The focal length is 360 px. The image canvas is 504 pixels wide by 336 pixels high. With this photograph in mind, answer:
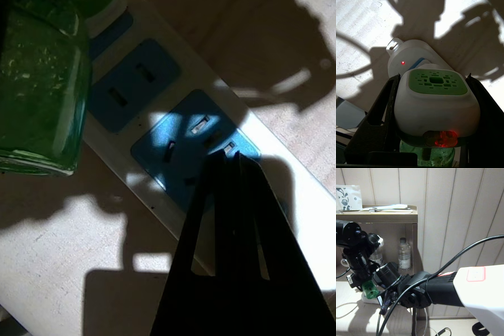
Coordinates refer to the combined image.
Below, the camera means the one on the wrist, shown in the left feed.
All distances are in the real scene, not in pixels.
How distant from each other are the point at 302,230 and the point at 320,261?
12 millimetres

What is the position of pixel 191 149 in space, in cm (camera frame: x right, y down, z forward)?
(0.9, -0.7, 13.2)

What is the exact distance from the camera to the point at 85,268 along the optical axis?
169 mm

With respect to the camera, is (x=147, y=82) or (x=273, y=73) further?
(x=273, y=73)

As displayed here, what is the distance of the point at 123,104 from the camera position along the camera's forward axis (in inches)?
5.38

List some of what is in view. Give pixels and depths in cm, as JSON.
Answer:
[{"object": "power strip", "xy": [319, 222], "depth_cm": 12.4}]

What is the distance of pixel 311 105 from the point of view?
0.560ft

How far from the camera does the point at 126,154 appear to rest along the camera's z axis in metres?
0.133

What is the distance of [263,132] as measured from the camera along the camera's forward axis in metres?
0.132

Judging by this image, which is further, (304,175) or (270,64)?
(270,64)

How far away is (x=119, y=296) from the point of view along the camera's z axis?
16.6cm

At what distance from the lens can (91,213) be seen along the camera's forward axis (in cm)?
17.0

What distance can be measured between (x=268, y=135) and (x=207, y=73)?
0.107 ft

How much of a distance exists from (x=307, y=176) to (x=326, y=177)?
0.152 feet

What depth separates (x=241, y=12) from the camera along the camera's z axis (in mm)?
177

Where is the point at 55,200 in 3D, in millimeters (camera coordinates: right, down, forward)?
(-52, 15, 173)
